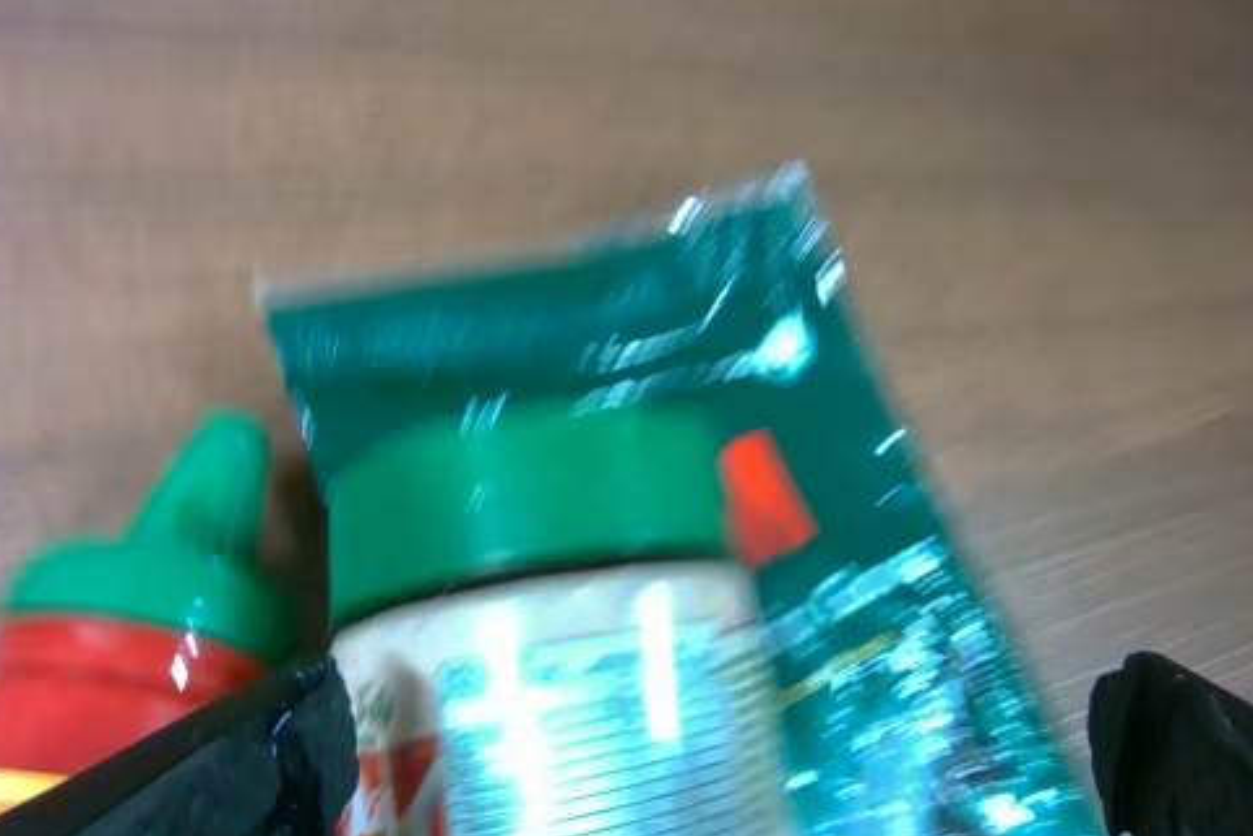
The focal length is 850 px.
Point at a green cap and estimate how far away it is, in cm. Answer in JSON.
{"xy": [558, 490], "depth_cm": 11.9}
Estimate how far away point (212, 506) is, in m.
0.145
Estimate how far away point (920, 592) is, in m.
0.210
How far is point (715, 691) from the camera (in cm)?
11.9
